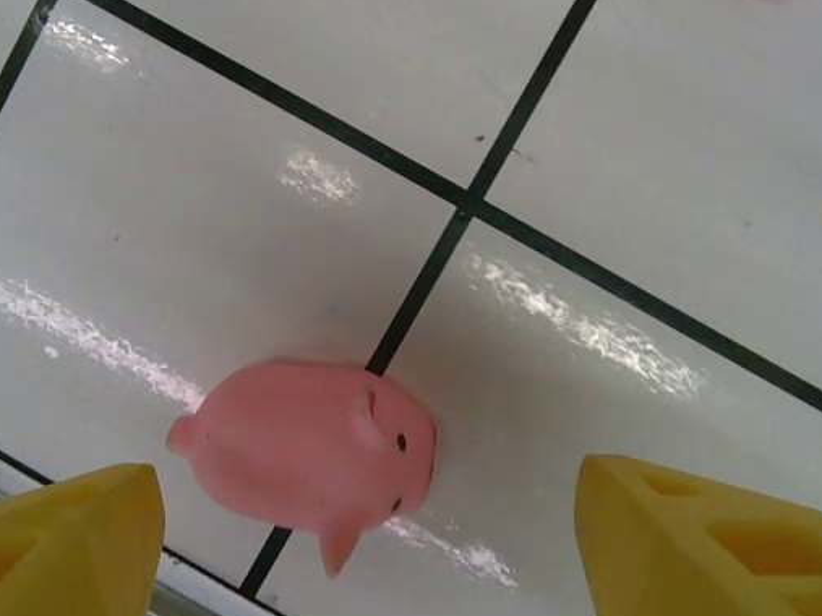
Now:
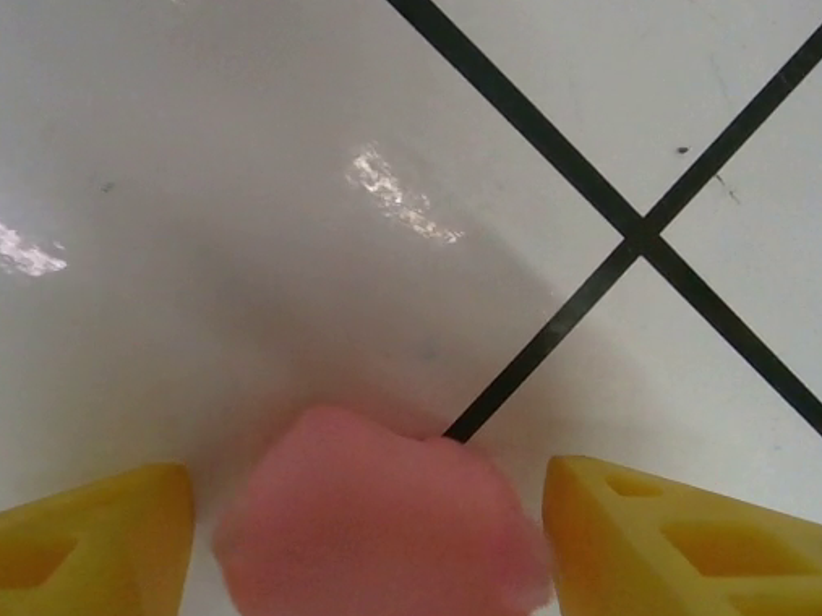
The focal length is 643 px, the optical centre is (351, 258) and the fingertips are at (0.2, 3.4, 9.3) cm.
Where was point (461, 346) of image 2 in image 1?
[357, 304]
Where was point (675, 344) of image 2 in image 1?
[524, 275]
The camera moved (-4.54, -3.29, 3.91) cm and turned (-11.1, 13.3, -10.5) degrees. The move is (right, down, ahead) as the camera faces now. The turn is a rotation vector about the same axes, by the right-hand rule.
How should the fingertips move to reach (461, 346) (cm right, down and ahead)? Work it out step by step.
Same point in image 1: (357, 304)
Lens distortion: small
Without the rotation = (357, 304) rotated by (11.1, -13.3, 10.5) degrees = (208, 165)
Shift in x = 208 − 461 = -253 px
Pixels from centre = 208 − 351 = -143 px
Depth = (focal length × move right − pixels from centre × move ahead) / shift = (643 × (-4.54) − (-143) × 3.91) / (-253) = (-2919.22 − (-559.13)) / (-253) = -2360.09 / (-253) = 9.3 cm
Right of the camera = (x − centre x) × depth / focal length = (461 − 351) × 9.3 / 643 = 1.6 cm
Down from the camera = (y − centre y) × depth / focal length = (346 − 258) × 9.3 / 643 = 1.3 cm
From the fingertips = (right, down, depth) − fingertips = (1.6, 1.3, 9.3) − (0.2, 3.4, 9.3) = (1.4, -2.1, 0.0) cm
Between the fingers? no
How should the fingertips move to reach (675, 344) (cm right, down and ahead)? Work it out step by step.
Same point in image 1: (524, 275)
Lens distortion: small
Without the rotation = (524, 275) rotated by (11.1, -13.3, 10.5) degrees = (378, 168)
Shift in x = 378 − 675 = -297 px
Pixels from centre = 378 − 351 = 27 px
Depth = (focal length × move right − pixels from centre × move ahead) / shift = (643 × (-4.54) − 27 × 3.91) / (-297) = (-2919.22 − 105.57) / (-297) = -3024.79 / (-297) = 10.2 cm
Right of the camera = (x − centre x) × depth / focal length = (675 − 351) × 10.2 / 643 = 5.1 cm
Down from the camera = (y − centre y) × depth / focal length = (344 − 258) × 10.2 / 643 = 1.4 cm
From the fingertips = (right, down, depth) − fingertips = (5.1, 1.4, 10.2) − (0.2, 3.4, 9.3) = (4.9, -2.0, 0.9) cm
Between the fingers? no
